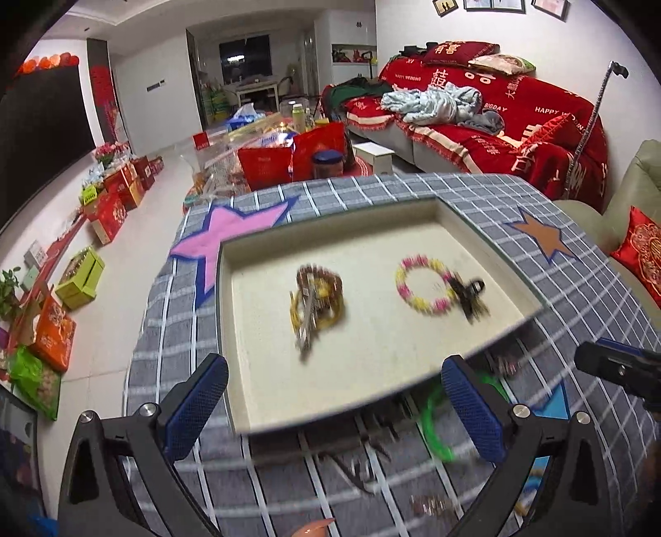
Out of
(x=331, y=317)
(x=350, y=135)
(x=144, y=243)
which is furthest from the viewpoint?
(x=350, y=135)

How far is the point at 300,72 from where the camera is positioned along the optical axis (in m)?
4.04

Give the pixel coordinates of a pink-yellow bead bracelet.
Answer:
(422, 289)

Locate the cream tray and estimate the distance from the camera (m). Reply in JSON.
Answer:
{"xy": [388, 372], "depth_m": 0.190}

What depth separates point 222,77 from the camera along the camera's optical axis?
3607 millimetres

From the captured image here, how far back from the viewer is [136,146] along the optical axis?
2.92 metres

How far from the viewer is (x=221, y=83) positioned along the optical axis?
3706mm

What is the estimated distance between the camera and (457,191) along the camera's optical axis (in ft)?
1.32

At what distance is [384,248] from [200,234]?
260mm

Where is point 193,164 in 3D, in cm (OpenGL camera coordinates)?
(-47.1, 39.9, -69.6)

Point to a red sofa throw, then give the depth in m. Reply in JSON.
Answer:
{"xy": [518, 118], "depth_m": 1.025}

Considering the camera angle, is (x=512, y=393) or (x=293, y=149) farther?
(x=293, y=149)

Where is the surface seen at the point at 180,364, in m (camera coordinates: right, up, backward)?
(-0.143, -0.077, -0.199)

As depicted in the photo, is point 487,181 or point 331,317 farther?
point 487,181

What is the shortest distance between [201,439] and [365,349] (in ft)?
0.51

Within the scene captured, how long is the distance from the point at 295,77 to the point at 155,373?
19.907ft

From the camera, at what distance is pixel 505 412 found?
0.06m

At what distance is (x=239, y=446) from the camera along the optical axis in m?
0.15

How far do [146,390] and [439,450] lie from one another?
0.840ft

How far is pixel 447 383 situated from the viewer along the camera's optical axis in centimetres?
10.2
